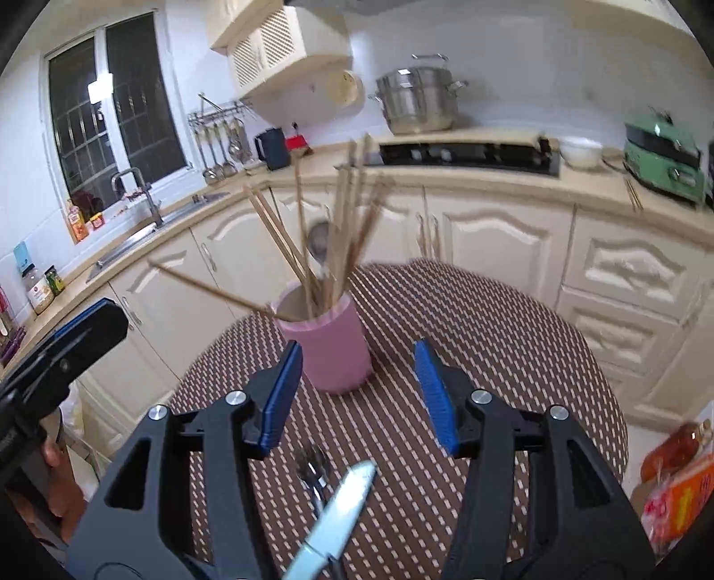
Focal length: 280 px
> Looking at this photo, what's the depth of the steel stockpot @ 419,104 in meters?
0.765 meters
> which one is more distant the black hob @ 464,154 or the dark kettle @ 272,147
the dark kettle
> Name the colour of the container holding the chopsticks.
The container is pink.
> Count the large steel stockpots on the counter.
One
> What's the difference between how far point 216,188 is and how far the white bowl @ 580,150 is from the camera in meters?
0.965 meters
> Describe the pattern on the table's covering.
It is dark brown with rows of small light marks.
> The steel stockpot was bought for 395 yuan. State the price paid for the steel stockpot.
395 yuan
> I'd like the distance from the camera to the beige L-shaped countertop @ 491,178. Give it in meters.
0.557 meters
